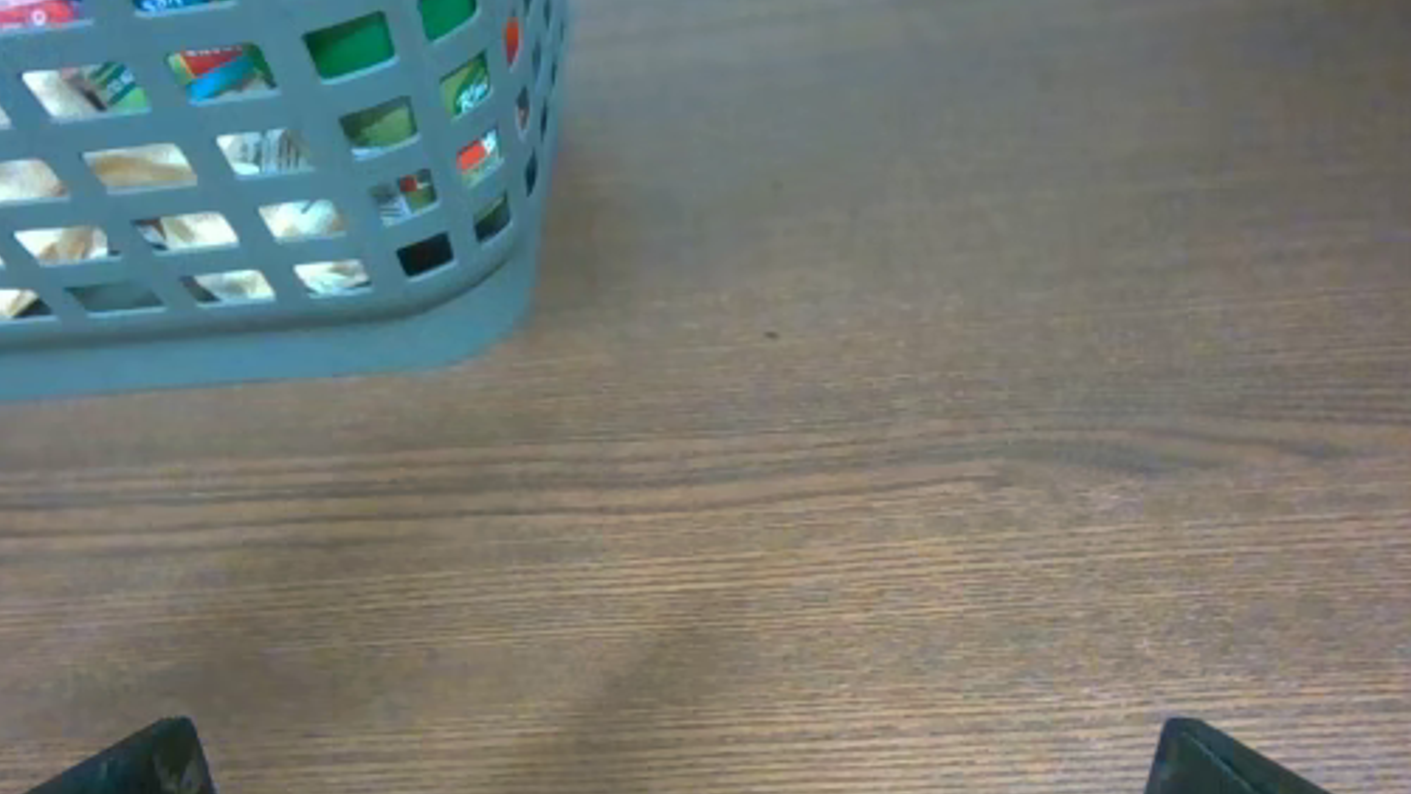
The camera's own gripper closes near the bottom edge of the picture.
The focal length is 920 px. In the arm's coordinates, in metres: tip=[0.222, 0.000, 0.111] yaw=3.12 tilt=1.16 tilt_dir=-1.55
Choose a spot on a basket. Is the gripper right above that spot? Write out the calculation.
Basket: pixel (176, 147)
Where the gripper would land: below the picture
Offset right in the picture ≈ -0.139 m
Offset up in the picture ≈ 0.179 m
Picture right, in the arm's axes = (cos(yaw), sin(yaw)) = (cos(3.12), sin(3.12)) = (-1.000, 0.022)
Picture up, in the arm's axes = (-sin(yaw), cos(yaw)) = (-0.022, -1.000)
Move = offset right × picture right + offset up × picture up = -0.139 × (-1.000, 0.022) + 0.179 × (-0.022, -1.000) = (0.135, -0.182) m
Goal = tip + move = (0.222, 0.000) + (0.135, -0.182) = (0.357, -0.182) m
Distance to move = √(0.135² + (-0.182)²) = 0.227 m
Lined up (within 0.02 m)? 0.227 ≥ 0.02, so no
